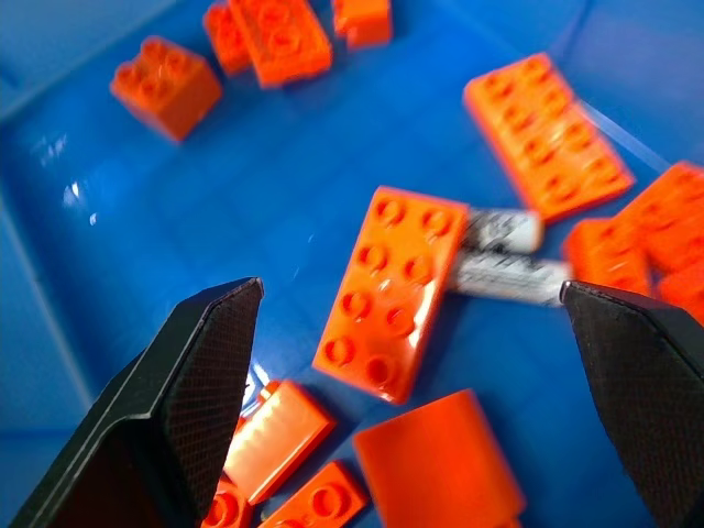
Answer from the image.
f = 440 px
the orange brick at (377, 330) est. width	29 mm
true length of the orange brick at (377, 330)	60 mm
more remote of the silvery-white battery at (482, 274) and the blue bin	the blue bin
